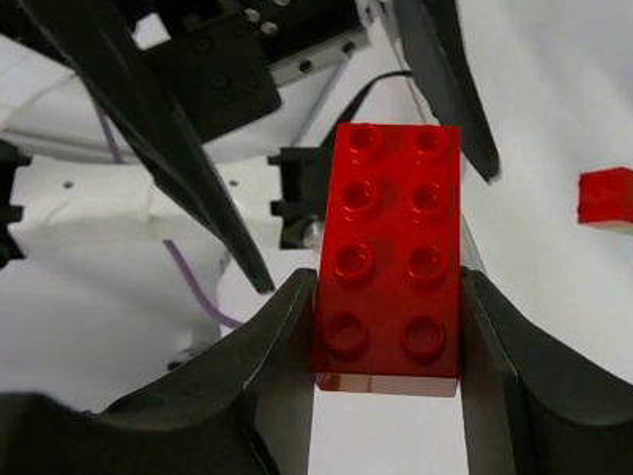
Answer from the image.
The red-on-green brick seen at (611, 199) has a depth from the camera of 33.7 centimetres.
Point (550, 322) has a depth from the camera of 45.3 centimetres.
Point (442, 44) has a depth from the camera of 20.4 centimetres.
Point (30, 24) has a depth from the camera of 30.3 centimetres.
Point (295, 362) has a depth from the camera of 10.7 centimetres.
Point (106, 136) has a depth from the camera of 81.9 centimetres.
